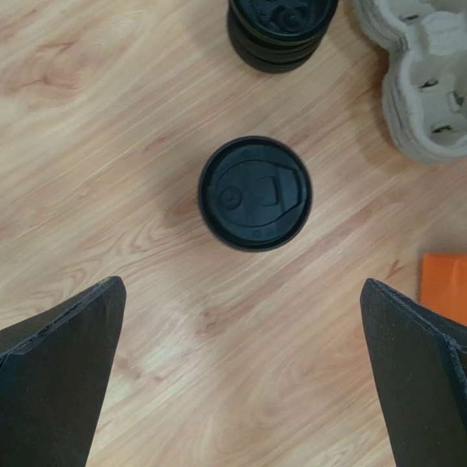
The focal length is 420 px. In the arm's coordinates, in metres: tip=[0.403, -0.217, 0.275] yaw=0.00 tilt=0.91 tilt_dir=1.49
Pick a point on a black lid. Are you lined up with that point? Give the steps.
Black lid: pixel (254, 183)
Where the gripper would land, going straight down: (217, 266)
Gap right in the image ≈ 0.024 m
Gap up in the image ≈ 0.064 m
Image right, in the arm's axes = (cos(yaw), sin(yaw)) = (cos(0.00), sin(0.00)) = (1.000, 0.000)
Image up, in the arm's axes = (-sin(yaw), cos(yaw)) = (0.000, 1.000)
Move = gap right · image right + gap up · image up = 0.024 · (1.000, 0.000) + 0.064 · (0.000, 1.000) = (0.024, 0.064) m
Goal = tip + move = (0.403, -0.217) + (0.024, 0.064) = (0.427, -0.153) m
Length of the move = √(0.024² + 0.064²) = 0.068 m
Lined up (within 0.02 m)? 0.068 ≥ 0.02, so no
